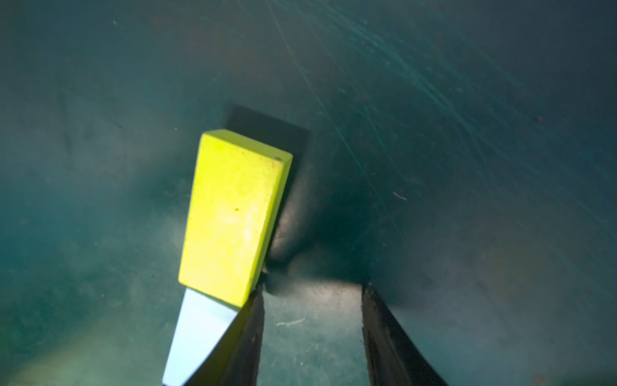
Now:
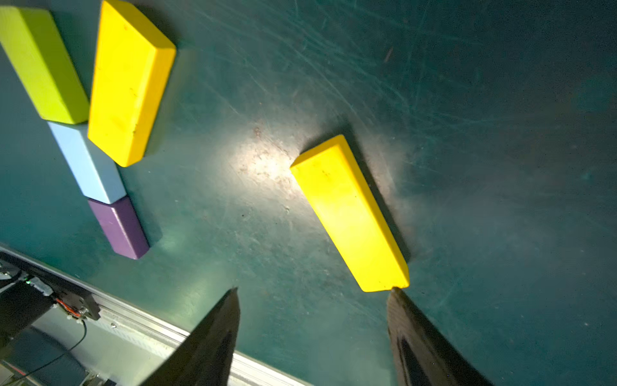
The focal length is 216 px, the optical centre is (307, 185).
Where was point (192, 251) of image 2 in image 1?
out of view
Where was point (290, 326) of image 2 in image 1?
out of view
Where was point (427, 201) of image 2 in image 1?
out of view
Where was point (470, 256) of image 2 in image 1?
out of view
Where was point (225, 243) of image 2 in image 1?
out of view
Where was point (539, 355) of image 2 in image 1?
out of view
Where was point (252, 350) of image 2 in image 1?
out of view
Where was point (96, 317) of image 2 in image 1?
out of view
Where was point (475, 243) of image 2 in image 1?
out of view
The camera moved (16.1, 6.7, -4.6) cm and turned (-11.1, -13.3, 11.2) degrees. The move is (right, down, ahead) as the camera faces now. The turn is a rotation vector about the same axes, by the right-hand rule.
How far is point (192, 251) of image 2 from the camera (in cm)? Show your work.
Match in image 1: out of view, so can't triangulate
Depth by eye ≈ 19.3 cm
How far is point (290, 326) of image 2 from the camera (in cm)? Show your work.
Match in image 1: out of view, so can't triangulate
Depth by eye ≈ 20.5 cm
